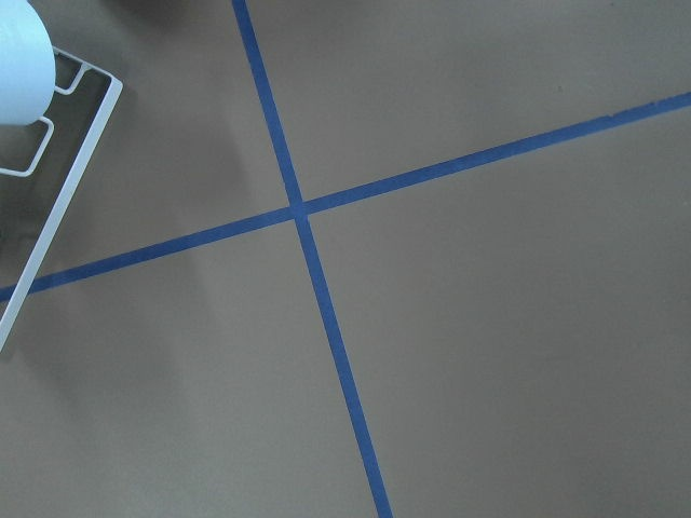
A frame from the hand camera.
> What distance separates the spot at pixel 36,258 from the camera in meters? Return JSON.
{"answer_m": 0.36}
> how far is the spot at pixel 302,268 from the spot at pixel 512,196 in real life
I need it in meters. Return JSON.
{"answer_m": 0.16}
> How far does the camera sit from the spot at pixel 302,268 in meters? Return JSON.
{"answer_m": 0.36}
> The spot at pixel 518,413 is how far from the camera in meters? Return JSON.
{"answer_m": 0.36}
